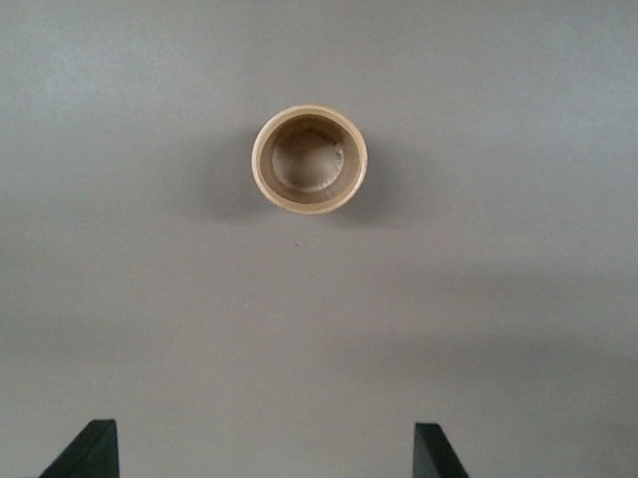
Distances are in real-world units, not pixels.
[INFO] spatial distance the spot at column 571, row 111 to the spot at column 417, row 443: 0.44 meters
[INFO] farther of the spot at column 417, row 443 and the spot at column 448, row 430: The spot at column 448, row 430
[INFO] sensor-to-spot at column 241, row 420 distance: 0.54 meters
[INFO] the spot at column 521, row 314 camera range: 0.52 meters
